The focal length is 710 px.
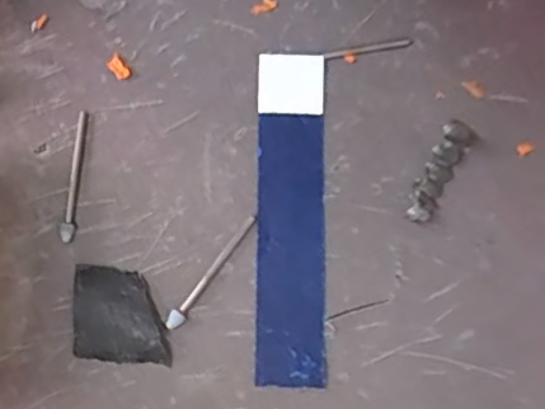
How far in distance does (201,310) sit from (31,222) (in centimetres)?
6.0

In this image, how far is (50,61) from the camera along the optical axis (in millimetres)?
225

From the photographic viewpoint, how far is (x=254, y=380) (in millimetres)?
213

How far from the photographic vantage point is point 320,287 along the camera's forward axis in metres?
0.219

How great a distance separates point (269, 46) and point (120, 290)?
92 millimetres

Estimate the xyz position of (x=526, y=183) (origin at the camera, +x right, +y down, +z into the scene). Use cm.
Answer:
(7.9, -0.7, 23.0)

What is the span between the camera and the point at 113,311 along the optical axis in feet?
0.685

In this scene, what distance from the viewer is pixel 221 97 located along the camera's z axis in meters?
0.227

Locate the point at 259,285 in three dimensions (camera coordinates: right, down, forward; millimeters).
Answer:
(-4, 25, 218)

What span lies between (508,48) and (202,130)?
4.07 inches

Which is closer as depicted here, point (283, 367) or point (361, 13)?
point (283, 367)

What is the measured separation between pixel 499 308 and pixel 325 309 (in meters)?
0.052

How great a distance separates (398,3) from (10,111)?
0.434 feet

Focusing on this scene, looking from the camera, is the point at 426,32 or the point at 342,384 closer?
the point at 342,384

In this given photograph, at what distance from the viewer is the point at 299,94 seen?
0.751 feet

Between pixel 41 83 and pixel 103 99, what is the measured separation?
0.022m

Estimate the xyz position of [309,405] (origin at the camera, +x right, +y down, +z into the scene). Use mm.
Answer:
(11, 59, 213)

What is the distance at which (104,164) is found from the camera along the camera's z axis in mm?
221

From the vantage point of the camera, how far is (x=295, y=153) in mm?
226

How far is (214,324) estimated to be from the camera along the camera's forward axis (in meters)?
0.215
